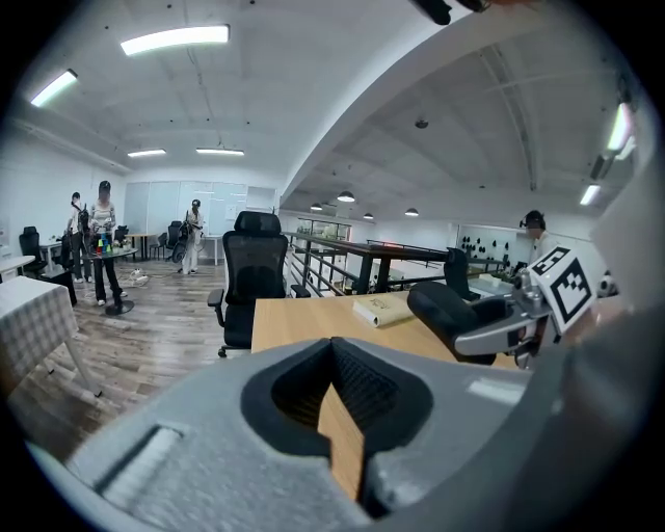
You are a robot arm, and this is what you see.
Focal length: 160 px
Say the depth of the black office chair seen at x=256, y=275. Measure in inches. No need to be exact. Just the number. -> 47
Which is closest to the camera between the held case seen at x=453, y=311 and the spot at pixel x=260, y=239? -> held case seen at x=453, y=311
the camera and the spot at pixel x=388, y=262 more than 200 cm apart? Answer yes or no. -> No.
